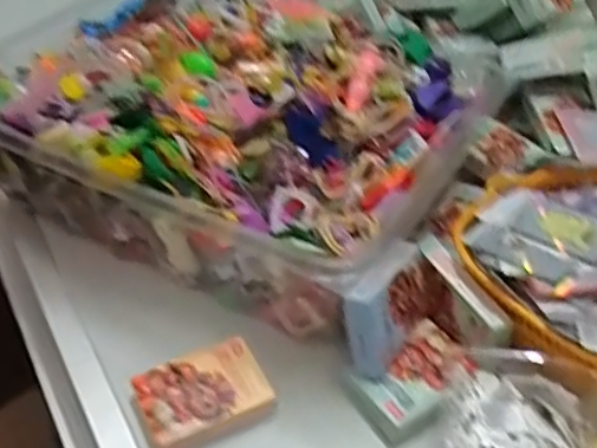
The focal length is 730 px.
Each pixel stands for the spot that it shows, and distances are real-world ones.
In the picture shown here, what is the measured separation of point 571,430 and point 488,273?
0.126 meters

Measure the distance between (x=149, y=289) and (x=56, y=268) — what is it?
0.131 m

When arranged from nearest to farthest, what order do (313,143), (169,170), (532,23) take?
(169,170) < (313,143) < (532,23)

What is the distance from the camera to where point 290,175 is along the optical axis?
0.609 metres

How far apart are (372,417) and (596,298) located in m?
0.186

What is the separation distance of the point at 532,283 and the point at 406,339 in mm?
109

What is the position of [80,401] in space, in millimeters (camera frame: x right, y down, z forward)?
(-246, 201, 833)

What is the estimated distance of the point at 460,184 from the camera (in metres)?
0.721

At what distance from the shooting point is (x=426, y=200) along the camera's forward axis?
1.887 feet

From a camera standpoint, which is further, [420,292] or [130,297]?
[130,297]

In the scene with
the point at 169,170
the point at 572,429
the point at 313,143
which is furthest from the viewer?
the point at 313,143

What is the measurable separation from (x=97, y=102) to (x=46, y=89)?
5.2 cm

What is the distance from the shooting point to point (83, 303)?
0.740 metres

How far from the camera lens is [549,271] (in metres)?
0.541

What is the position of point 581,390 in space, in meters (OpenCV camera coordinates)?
(0.202, 0.119, 0.513)

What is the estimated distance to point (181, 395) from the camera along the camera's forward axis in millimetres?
538

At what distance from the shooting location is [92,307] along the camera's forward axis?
734 millimetres

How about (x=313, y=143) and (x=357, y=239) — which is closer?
(x=357, y=239)

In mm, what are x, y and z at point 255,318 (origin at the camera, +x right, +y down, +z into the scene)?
(-36, 81, 624)

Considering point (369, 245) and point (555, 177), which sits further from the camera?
point (555, 177)

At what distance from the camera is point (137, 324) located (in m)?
0.706

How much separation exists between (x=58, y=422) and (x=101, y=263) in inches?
11.22

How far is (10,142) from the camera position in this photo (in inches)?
23.63
